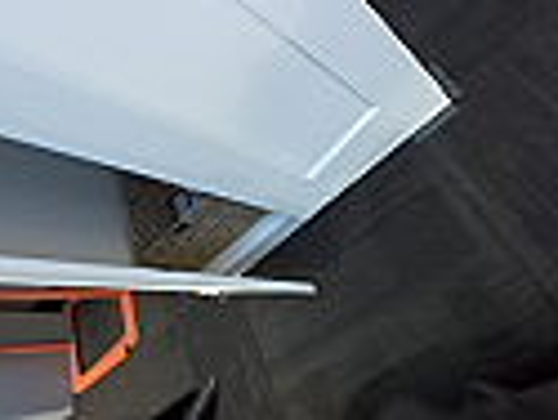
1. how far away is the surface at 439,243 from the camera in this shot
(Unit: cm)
78.9 cm
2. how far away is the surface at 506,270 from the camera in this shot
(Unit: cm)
70.5 cm
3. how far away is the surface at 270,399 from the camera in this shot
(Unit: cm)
97.7 cm
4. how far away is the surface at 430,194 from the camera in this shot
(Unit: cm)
81.8 cm
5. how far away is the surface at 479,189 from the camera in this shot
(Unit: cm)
75.8 cm
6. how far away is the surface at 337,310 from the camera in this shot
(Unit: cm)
91.0 cm
